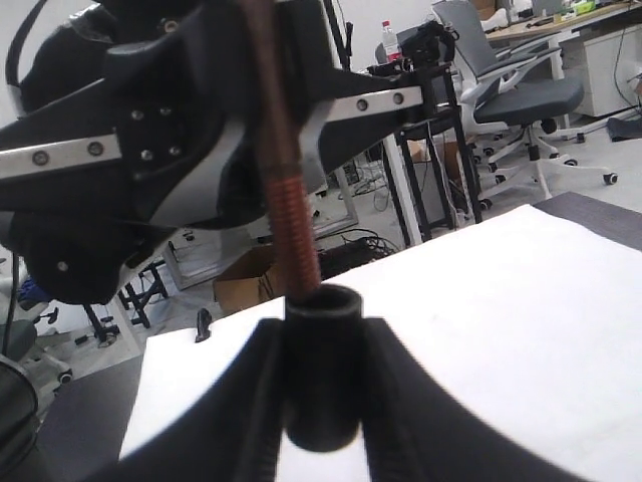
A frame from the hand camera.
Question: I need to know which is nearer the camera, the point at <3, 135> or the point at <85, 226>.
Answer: The point at <3, 135>.

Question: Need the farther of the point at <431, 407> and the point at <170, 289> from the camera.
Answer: The point at <170, 289>.

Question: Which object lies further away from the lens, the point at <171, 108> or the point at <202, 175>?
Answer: The point at <171, 108>.

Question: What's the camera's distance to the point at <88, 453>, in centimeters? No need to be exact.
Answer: 52 cm.

